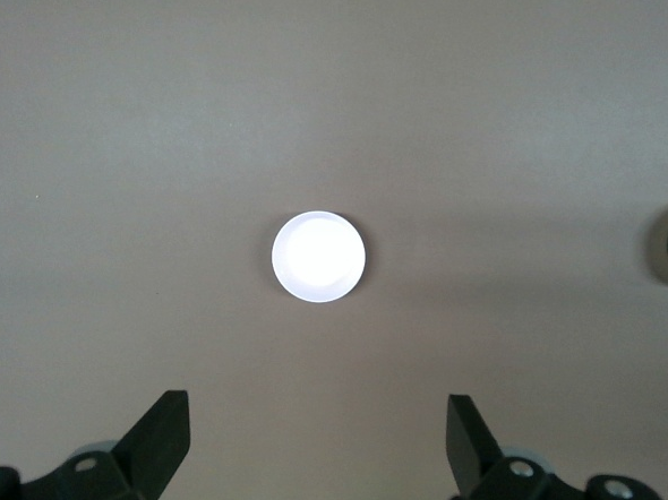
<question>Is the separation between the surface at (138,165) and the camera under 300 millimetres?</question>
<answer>no</answer>
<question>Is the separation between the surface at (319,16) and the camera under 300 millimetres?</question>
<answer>no</answer>
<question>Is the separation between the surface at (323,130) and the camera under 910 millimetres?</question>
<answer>yes</answer>
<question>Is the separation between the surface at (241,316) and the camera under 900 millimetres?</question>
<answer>yes</answer>
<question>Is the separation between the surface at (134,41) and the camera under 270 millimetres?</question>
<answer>no</answer>
